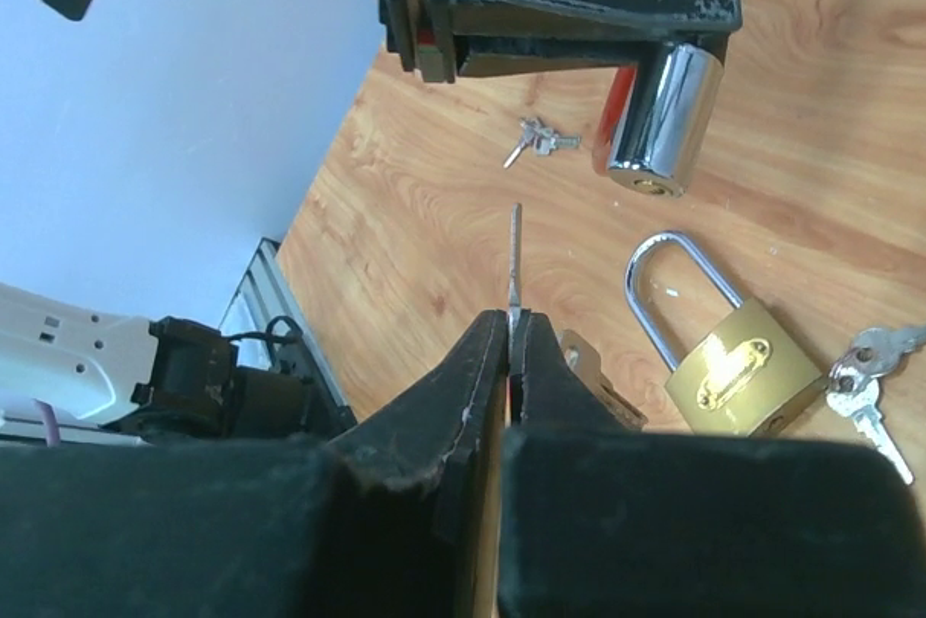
If only the left half of the picture were blacked out, would the padlock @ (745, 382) be mostly blacked out too?
Options: yes | no
no
Which side edge of the image is the padlock close to, left or right?
Options: left | right
right
